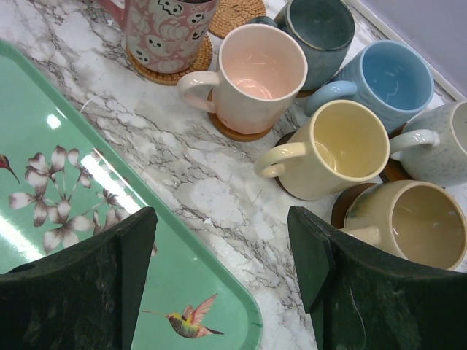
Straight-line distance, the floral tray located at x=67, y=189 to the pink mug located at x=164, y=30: 0.190 metres.
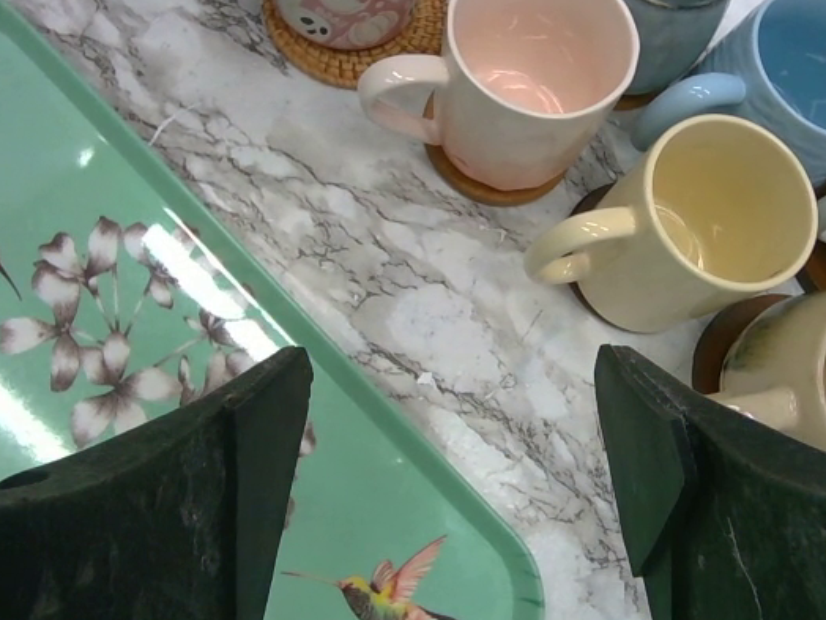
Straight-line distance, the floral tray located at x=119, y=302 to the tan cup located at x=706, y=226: 0.302 metres.
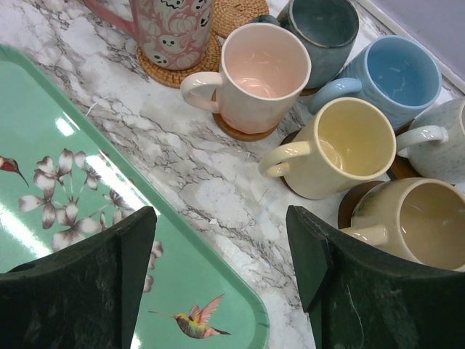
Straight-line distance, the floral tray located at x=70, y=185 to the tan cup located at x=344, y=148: 0.304 metres.
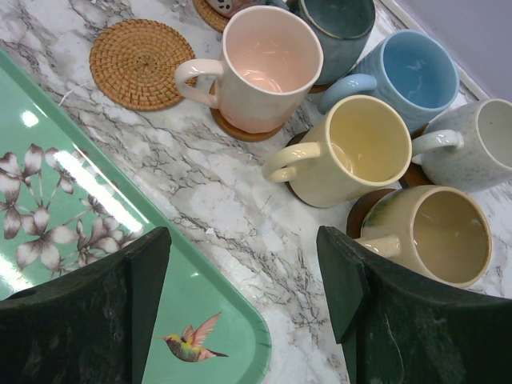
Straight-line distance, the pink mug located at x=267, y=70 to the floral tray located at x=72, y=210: 0.232 metres.
